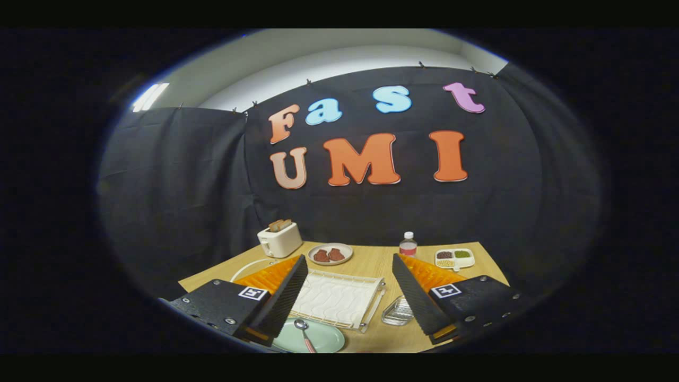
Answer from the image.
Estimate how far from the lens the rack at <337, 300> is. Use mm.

Roughly 432 mm

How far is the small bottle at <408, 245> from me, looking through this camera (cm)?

Roughly 52.7 cm

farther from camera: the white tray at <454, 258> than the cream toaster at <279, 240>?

No

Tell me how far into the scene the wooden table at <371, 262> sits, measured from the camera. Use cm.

Roughly 65.6 cm

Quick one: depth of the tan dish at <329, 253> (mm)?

Roughly 742 mm

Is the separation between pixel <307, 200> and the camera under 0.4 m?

No

